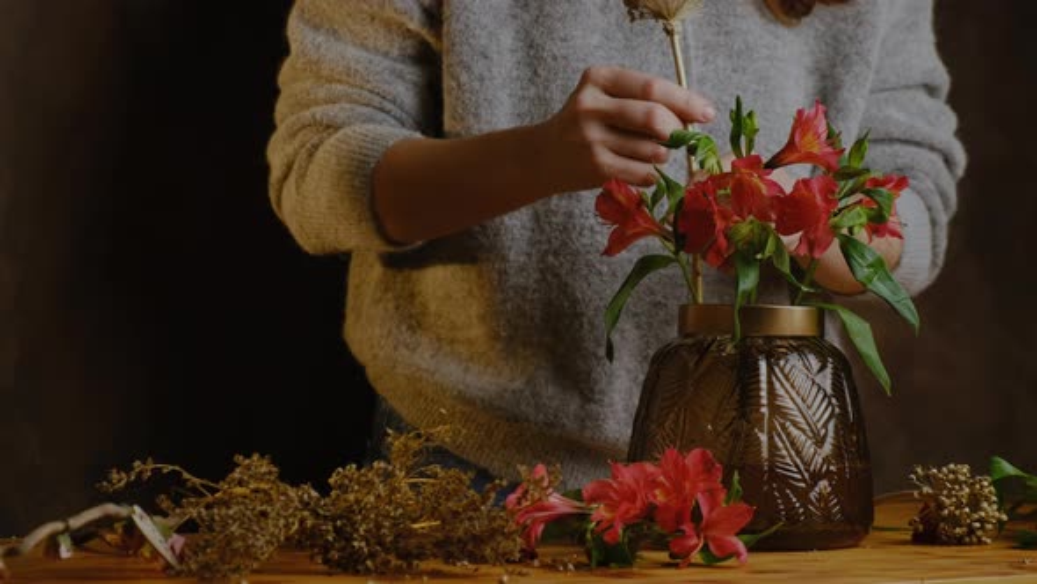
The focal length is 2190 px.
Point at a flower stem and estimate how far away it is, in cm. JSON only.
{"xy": [681, 78], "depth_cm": 196.8}
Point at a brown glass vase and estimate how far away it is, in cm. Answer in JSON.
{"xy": [765, 419], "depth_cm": 186.0}
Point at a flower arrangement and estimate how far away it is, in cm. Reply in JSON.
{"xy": [765, 219], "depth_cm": 184.3}
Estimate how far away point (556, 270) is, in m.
2.401
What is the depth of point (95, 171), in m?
2.692
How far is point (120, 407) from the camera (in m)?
2.718
